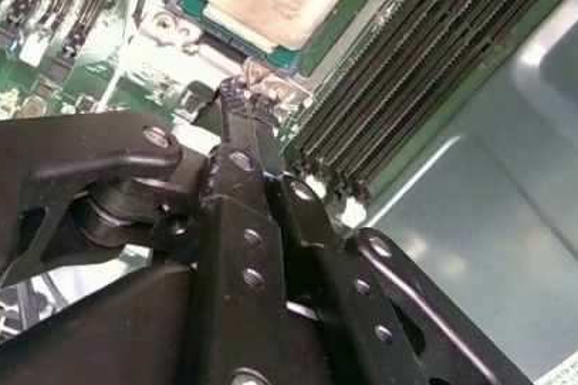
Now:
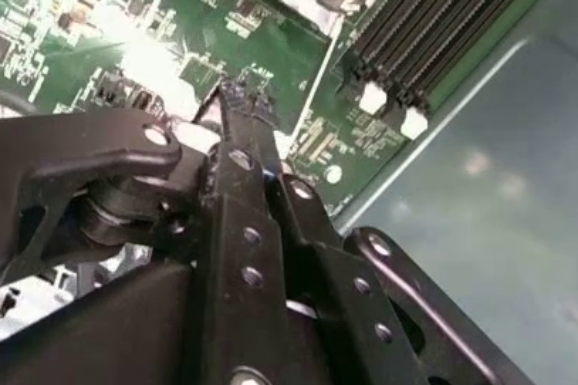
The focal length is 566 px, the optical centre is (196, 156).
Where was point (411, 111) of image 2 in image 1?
[350, 201]
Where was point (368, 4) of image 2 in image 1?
[307, 104]
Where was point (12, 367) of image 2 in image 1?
on the gripper
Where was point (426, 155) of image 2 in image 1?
hidden
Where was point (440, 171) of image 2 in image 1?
hidden
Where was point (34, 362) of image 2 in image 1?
on the gripper
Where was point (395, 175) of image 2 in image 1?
hidden
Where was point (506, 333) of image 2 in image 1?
out of view
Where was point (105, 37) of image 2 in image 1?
hidden
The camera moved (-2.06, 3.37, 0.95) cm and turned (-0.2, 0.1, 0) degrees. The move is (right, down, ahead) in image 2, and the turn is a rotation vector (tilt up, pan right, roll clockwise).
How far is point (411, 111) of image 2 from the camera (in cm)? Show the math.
Same point in image 1: (350, 201)
Lens distortion: small
Corrected for the turn = (350, 201) rotated by (0.2, -0.1, 0) degrees = (349, 199)
Shift in y = 199 - 111 = 88 px
Pixels from centre = 199 - 156 = 43 px
Depth = (focal length × move down - pixels from centre × move ahead) / shift = (566 × 3.37 - 43 × 0.95) / 88 = (1907.42 - 40.85) / 88 = 1866.57 / 88 = 21.2 cm
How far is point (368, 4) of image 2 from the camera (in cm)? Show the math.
Same point in image 1: (307, 104)
Lens distortion: small
Corrected for the turn = (307, 104) rotated by (0.2, -0.1, 0) degrees = (306, 102)
Shift in y = 102 - 4 = 98 px
Pixels from centre = 102 - 156 = -54 px
Depth = (focal length × move down - pixels from centre × move ahead) / shift = (566 × 3.37 - (-54) × 0.95) / 98 = (1907.42 - (-51.3)) / 98 = 1958.72 / 98 = 20.0 cm
